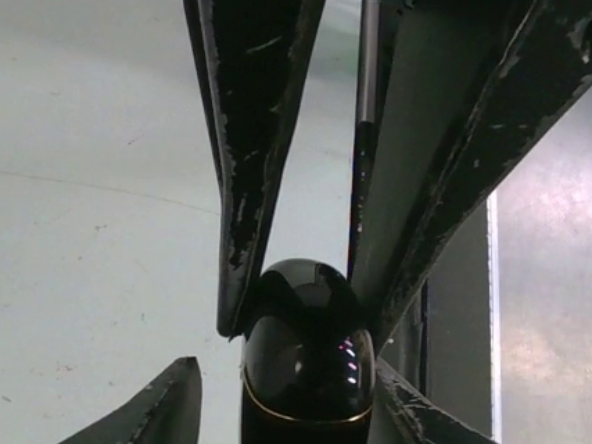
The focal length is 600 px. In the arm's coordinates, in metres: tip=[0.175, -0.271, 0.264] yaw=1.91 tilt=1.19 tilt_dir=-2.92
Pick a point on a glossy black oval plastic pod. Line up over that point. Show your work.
Glossy black oval plastic pod: at (309, 346)
Going straight down, the gripper lands at: (276, 371)
Gap right in the picture ≈ -0.008 m (measured in the arm's xy plane; from this camera angle, the point appears right of the landing spot)
Gap up in the picture ≈ -0.005 m (measured in the arm's xy plane; from this camera angle, the point appears above the landing spot)
Picture right, in the arm's axes = (cos(yaw), sin(yaw)) = (cos(1.91), sin(1.91)) = (-0.333, 0.943)
Picture up, in the arm's axes = (-sin(yaw), cos(yaw)) = (-0.943, -0.333)
Move = gap right × picture right + gap up × picture up = -0.008 × (-0.333, 0.943) + (-0.005) × (-0.943, -0.333) = (0.007, -0.006) m
Goal = tip + move = (0.175, -0.271) + (0.007, -0.006) = (0.182, -0.277) m
Distance to move = √(0.007² + (-0.006)²) = 0.009 m
Lined up before moving (within 0.02 m)? 0.009 < 0.02, so yes
